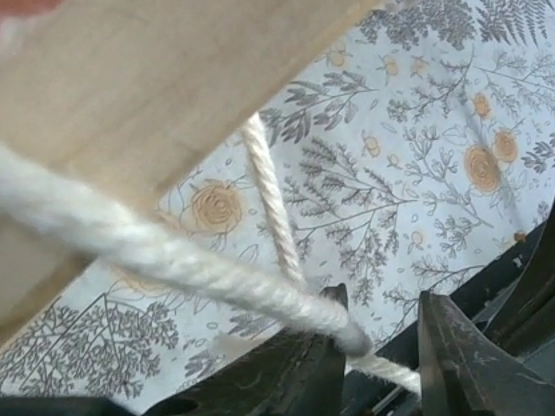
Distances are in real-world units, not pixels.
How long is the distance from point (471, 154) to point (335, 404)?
336 mm

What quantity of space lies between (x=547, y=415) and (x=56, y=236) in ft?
0.19

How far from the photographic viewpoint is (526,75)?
19.16 inches

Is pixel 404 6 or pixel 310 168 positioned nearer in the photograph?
pixel 310 168

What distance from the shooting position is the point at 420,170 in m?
0.39

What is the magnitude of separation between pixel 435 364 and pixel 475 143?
0.36 meters

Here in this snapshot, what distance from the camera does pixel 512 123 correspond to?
45.9cm

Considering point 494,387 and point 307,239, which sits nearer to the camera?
point 494,387

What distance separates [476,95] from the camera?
444 mm

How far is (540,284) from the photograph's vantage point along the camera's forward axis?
0.17 m

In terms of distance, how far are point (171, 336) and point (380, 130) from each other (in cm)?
19.3

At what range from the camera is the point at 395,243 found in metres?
0.36

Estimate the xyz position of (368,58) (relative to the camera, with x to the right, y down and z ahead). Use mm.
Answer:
(64, -103, 395)

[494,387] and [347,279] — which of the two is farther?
[347,279]

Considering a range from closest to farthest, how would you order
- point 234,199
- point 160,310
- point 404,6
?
1. point 160,310
2. point 234,199
3. point 404,6

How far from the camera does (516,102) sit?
1.543 ft

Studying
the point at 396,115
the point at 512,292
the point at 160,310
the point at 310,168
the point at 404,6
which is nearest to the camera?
the point at 512,292

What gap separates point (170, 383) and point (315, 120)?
0.573 feet

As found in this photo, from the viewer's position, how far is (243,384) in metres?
0.09

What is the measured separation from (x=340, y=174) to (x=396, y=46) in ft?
0.40

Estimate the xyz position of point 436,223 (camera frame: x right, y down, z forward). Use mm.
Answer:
(110, 10, 385)

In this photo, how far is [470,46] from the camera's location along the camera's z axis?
457 millimetres

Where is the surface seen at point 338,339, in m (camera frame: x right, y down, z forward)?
(0.013, 0.028, 0.120)
